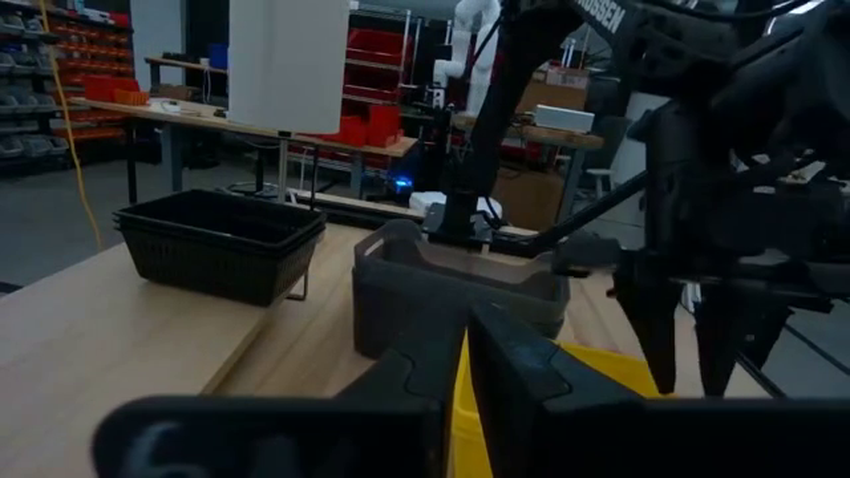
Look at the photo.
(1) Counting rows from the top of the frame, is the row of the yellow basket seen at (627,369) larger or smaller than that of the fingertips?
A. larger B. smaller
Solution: A
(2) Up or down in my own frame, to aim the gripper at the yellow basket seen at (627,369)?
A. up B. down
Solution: B
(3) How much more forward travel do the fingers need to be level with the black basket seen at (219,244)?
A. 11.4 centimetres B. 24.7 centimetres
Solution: B
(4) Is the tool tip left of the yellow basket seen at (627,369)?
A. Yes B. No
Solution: A
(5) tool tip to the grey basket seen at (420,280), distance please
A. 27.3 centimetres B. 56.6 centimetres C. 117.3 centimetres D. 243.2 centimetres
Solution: A
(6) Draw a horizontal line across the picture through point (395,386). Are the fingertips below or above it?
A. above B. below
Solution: A
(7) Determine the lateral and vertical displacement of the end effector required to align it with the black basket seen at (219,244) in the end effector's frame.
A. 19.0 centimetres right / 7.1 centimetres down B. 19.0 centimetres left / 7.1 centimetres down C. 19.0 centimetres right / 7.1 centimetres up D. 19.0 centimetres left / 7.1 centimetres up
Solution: B
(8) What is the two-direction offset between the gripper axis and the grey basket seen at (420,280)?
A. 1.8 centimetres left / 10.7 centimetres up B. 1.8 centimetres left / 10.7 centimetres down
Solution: B
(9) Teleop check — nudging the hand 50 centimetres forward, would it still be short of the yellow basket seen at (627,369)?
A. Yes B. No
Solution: B
